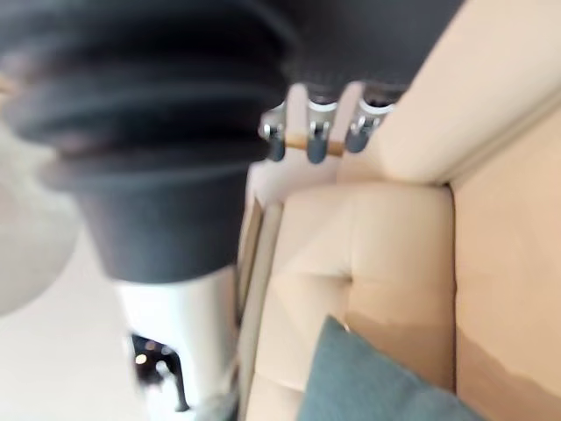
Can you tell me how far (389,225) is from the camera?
0.55 m

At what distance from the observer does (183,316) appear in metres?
0.12

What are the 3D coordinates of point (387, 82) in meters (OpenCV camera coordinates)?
(0.039, -0.047, 0.090)

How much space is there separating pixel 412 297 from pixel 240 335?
437 mm

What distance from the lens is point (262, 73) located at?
0.204ft

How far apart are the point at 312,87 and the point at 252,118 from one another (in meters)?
0.04

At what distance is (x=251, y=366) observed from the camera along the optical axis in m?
0.65

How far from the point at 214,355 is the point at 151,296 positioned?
0.06 metres

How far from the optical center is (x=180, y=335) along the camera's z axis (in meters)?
0.13

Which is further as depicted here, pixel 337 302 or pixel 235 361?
pixel 337 302

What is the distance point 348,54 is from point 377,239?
20.61 inches

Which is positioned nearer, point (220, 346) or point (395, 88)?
point (395, 88)

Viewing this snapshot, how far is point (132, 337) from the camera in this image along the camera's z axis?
0.16 metres

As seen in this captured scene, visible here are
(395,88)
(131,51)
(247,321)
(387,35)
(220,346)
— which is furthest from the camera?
(247,321)

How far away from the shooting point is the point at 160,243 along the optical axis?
8.0cm

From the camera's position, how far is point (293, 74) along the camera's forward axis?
75 mm

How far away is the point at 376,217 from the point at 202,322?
514mm

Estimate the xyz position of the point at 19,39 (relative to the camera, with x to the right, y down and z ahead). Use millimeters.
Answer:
(-43, -31, 43)

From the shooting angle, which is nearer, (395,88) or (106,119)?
(106,119)

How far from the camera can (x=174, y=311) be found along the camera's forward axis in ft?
0.39

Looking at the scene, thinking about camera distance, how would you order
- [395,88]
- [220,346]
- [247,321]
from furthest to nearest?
[247,321], [220,346], [395,88]

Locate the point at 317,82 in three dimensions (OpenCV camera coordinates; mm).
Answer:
(15, -47, 89)

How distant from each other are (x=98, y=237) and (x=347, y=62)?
0.299 feet
